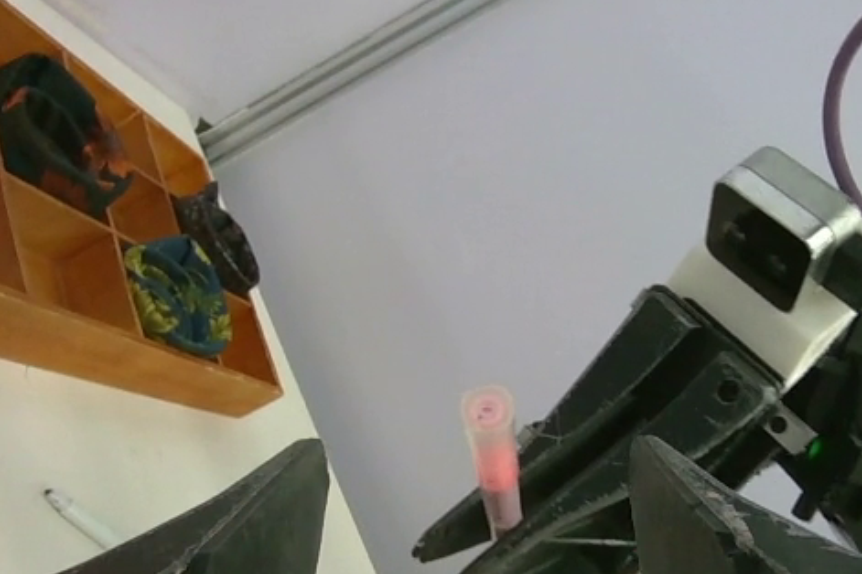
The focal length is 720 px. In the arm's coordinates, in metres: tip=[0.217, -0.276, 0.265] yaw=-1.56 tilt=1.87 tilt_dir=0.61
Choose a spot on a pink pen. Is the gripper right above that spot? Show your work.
Pink pen: at (489, 419)
Going straight down, the gripper lands: left of the picture
Gap right in the picture ~ -0.001 m
Gap up in the picture ~ 0.018 m
Picture right, in the arm's axes = (cos(yaw), sin(yaw)) = (cos(-1.56), sin(-1.56)) = (0.011, -1.000)
Picture up, in the arm's axes = (-sin(yaw), cos(yaw)) = (1.000, 0.011)
Move = gap right * picture right + gap up * picture up = -0.001 * (0.011, -1.000) + 0.018 * (1.000, 0.011) = (0.018, 0.001) m
Target = tip + move = (0.217, -0.276) + (0.018, 0.001) = (0.235, -0.275) m
Distance to move = sqrt(0.018**2 + 0.001**2) = 0.018 m
Lined up (within 0.02 m)? 0.018 < 0.02, so yes
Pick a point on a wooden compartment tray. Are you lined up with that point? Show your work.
Wooden compartment tray: at (2, 273)
Going straight down, the gripper lands: left of the picture
Gap right in the picture ~ -0.136 m, after correcting for the viewing angle (in raw pixels, the point is right of the landing spot)
Gap up in the picture ~ 0.230 m
Picture right, in the arm's axes = (cos(yaw), sin(yaw)) = (cos(-1.56), sin(-1.56)) = (0.011, -1.000)
Picture up, in the arm's axes = (-sin(yaw), cos(yaw)) = (1.000, 0.011)
Move = gap right * picture right + gap up * picture up = -0.136 * (0.011, -1.000) + 0.230 * (1.000, 0.011) = (0.229, 0.139) m
Target = tip + move = (0.217, -0.276) + (0.229, 0.139) = (0.446, -0.137) m
Distance to move = sqrt(0.229**2 + 0.139**2) = 0.268 m
Lined up (within 0.02 m)? 0.268 >= 0.02, so no
